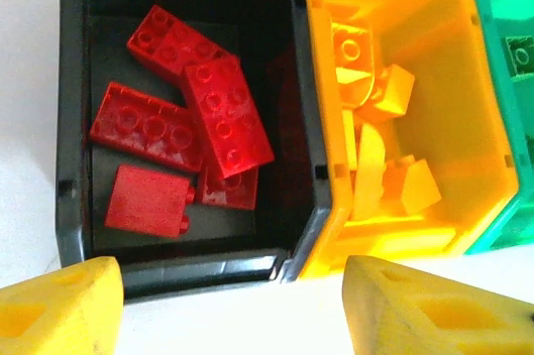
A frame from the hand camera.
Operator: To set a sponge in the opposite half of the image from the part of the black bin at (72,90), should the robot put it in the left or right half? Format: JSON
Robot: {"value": "right"}
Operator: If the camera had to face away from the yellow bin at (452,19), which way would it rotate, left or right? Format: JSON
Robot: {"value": "left"}
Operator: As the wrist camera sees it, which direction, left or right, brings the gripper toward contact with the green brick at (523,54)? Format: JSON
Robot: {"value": "right"}
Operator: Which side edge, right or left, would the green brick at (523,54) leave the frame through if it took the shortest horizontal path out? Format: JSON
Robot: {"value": "right"}
